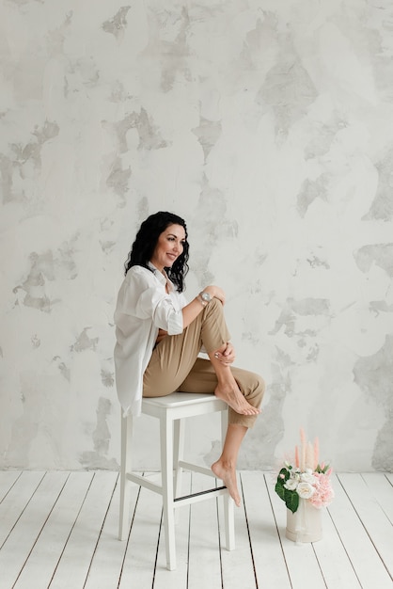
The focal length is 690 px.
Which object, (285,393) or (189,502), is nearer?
(189,502)

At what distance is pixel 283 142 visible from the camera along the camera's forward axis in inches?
133

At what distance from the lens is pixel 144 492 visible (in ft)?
10.2

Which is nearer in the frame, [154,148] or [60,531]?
[60,531]

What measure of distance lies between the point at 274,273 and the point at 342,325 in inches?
16.8

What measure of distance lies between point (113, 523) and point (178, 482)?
0.99 ft

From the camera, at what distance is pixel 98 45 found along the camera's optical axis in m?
3.36

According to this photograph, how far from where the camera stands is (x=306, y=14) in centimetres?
336

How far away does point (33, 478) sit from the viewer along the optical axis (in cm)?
333

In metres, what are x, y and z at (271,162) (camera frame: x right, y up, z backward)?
(0.36, 0.64, -3.38)

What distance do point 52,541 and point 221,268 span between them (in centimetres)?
149

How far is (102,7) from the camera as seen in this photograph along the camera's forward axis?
3.35 meters

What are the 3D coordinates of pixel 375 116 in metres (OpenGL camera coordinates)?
(0.87, 0.87, -3.38)

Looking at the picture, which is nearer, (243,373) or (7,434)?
(243,373)

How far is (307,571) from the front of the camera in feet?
7.62

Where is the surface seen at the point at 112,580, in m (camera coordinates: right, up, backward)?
(-0.27, -0.92, -2.25)

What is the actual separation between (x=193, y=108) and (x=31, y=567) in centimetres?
216

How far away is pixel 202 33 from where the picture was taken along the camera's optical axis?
336 centimetres

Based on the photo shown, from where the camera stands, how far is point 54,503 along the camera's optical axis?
2.98 meters

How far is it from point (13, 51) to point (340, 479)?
2613 millimetres

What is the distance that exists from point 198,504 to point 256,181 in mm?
1537
